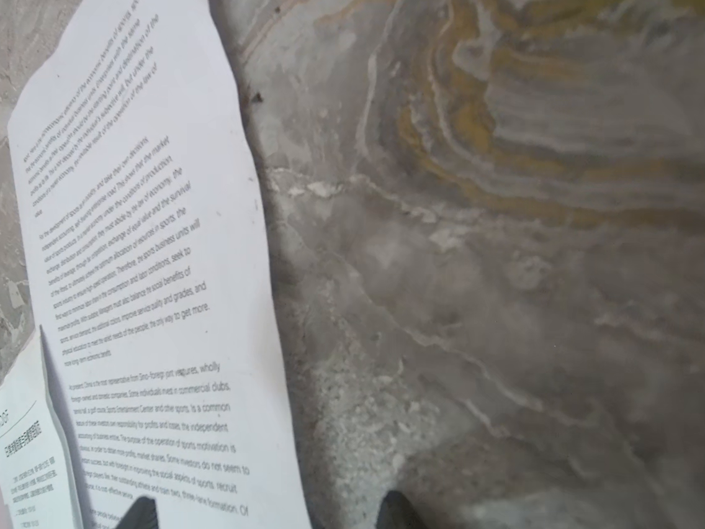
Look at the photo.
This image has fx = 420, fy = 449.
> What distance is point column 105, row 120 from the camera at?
about 16.6 cm
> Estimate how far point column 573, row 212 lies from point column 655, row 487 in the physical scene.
about 4.2 cm
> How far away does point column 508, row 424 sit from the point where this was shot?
about 8.7 cm
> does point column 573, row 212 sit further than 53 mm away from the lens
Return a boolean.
true
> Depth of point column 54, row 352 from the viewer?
about 21.5 cm
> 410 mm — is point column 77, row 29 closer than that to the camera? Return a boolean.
true
